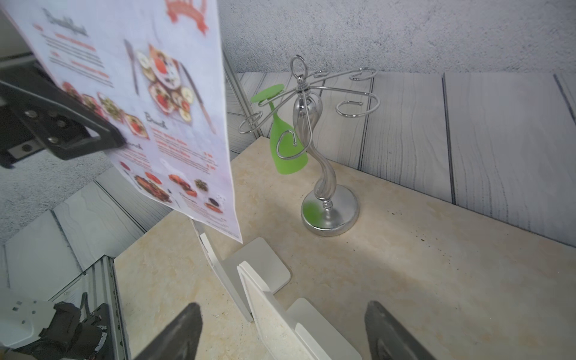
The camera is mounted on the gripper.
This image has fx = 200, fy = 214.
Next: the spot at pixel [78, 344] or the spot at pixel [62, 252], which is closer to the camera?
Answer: the spot at pixel [78, 344]
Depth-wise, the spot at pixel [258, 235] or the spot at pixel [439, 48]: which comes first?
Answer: the spot at pixel [439, 48]
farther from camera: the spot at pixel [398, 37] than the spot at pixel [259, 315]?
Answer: yes
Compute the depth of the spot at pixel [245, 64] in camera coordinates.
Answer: 69.8 cm
